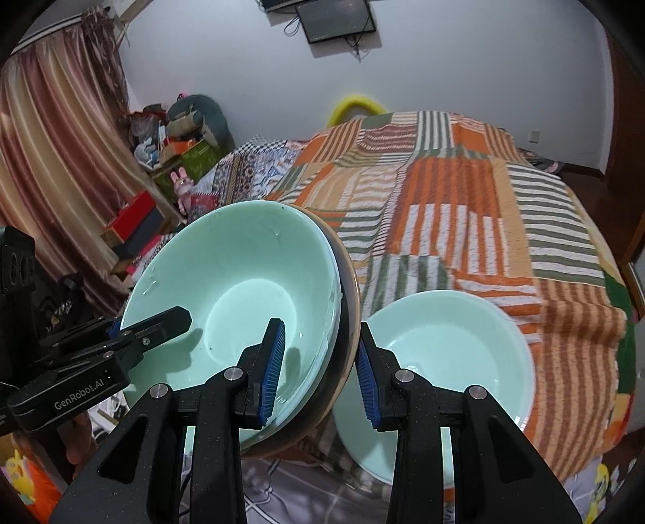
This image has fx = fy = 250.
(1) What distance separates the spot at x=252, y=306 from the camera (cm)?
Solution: 15.8 cm
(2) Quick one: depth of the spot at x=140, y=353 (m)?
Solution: 0.110 m
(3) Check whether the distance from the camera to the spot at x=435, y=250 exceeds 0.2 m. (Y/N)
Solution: Y
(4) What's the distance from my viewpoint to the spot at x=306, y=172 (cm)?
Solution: 66.3 cm
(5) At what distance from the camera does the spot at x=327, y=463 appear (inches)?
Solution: 6.9 in
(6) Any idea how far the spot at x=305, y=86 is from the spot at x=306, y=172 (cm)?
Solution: 101.8 cm
